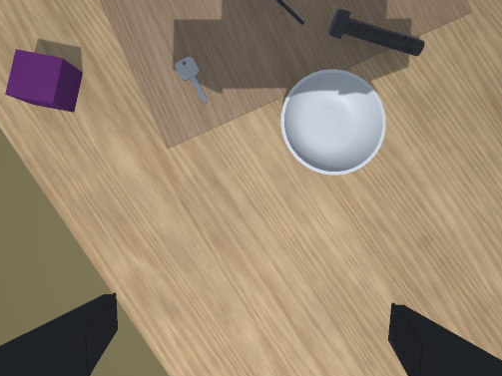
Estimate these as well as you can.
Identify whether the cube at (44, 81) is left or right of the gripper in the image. Left.
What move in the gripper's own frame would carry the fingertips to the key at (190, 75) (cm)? 6.3 cm left, 8.9 cm up, 24.3 cm forward.
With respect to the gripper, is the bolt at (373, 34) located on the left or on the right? Right.
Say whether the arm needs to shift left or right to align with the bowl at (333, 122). Right.
